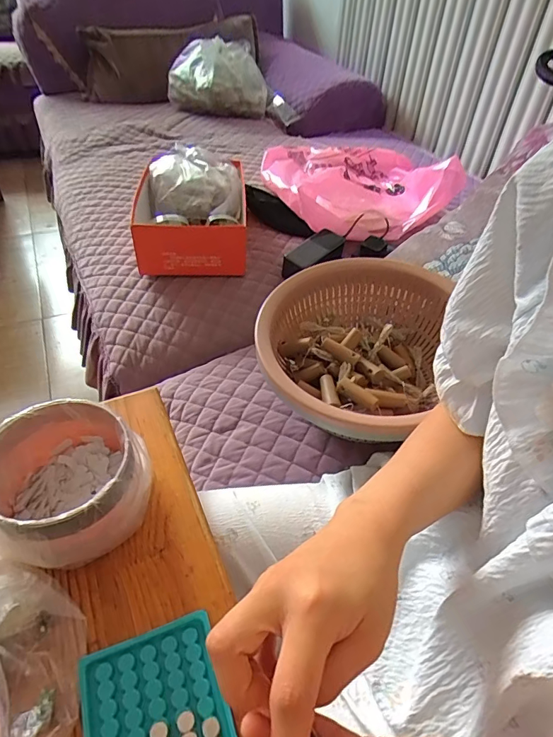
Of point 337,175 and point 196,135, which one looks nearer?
point 337,175

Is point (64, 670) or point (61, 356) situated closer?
point (64, 670)

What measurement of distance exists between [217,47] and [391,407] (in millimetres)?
1173

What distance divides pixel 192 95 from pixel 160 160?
0.67 meters

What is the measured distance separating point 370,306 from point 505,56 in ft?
2.70

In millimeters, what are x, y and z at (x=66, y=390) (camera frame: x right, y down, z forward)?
(-567, 60, 1198)

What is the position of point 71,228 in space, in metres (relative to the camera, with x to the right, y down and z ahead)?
(-0.462, -0.315, 1.004)

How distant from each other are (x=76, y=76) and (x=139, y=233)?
3.649 feet

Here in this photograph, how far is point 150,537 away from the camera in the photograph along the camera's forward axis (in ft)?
1.29

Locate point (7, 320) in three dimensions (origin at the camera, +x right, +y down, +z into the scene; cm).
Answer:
(-84.9, -15.1, 140.4)

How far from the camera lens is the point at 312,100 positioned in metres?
1.31

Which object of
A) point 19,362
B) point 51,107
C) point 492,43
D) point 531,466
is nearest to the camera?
point 531,466

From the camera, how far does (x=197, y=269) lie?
78.9 centimetres

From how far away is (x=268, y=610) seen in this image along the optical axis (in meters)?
0.21

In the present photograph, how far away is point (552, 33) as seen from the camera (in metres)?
0.94

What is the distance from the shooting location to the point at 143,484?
391mm

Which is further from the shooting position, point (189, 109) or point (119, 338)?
point (189, 109)

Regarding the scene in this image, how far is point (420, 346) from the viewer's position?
61.8 cm

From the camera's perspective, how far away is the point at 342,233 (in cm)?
84.7

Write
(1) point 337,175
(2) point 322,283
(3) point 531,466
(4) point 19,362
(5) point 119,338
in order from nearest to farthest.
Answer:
(3) point 531,466 < (2) point 322,283 < (5) point 119,338 < (1) point 337,175 < (4) point 19,362

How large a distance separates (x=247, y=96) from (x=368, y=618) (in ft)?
4.68

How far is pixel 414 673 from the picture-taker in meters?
0.30

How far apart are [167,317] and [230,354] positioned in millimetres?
134
